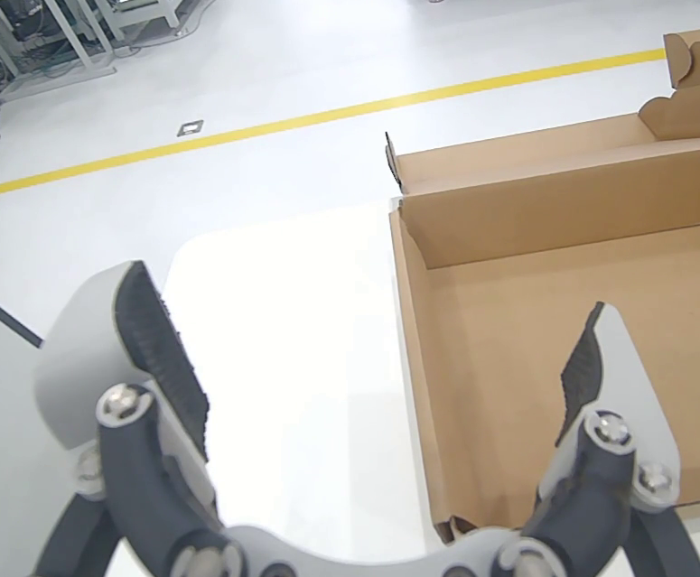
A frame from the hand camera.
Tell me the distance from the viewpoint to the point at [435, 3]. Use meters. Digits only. 2.57
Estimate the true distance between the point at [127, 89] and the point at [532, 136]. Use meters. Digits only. 2.91
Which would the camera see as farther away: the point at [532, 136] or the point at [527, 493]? point at [532, 136]
